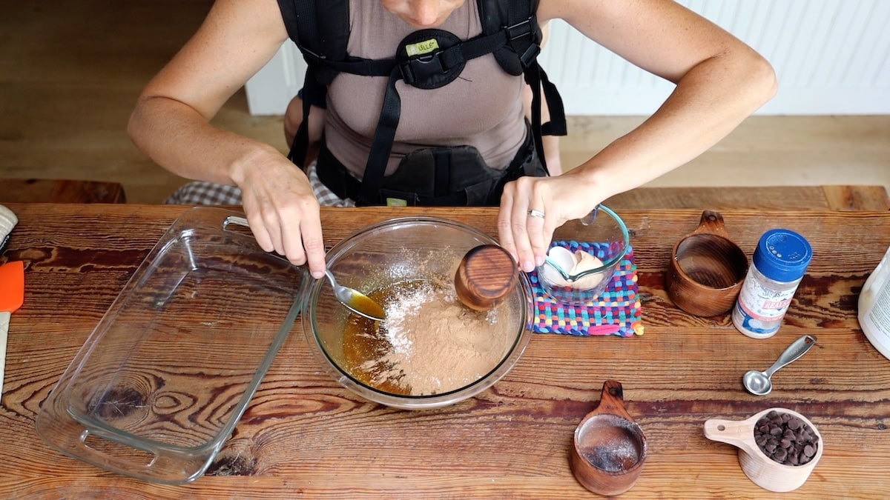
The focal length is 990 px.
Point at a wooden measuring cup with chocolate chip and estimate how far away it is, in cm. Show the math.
Position in the image: (771, 447)
Opposite edges: (704, 424), (818, 461)
Span in pixels = sqrt((818 - 704)^2 + (461 - 424)^2) = 120 px
True span: about 11.8 cm
Distance = focal length * true span / span in pixels = 990 * 11.8 / 120 = 97.3 cm
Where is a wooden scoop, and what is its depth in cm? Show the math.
Position in the image: (609, 446)
Opposite edges: (605, 495), (613, 380)
Span in pixels = sqrt((613 - 605)^2 + (495 - 380)^2) = 115 px
True span: about 11.6 cm
Distance = focal length * true span / span in pixels = 990 * 11.6 / 115 = 99.9 cm
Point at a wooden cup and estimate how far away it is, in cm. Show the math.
Position in the image: (757, 457)
Opposite edges: (704, 421), (809, 476)
Span in pixels = sqrt((809 - 704)^2 + (476 - 421)^2) = 119 px
True span: about 11.7 cm
Distance = focal length * true span / span in pixels = 990 * 11.7 / 119 = 97.3 cm
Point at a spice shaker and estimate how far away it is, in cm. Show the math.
Position in the image: (770, 282)
Opposite edges: (747, 335), (793, 231)
Span in pixels = sqrt((793 - 747)^2 + (335 - 231)^2) = 114 px
True span: about 12.0 cm
Distance = focal length * true span / span in pixels = 990 * 12.0 / 114 = 104.2 cm
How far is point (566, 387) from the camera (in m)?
1.069
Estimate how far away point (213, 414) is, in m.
1.059
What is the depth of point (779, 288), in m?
1.043
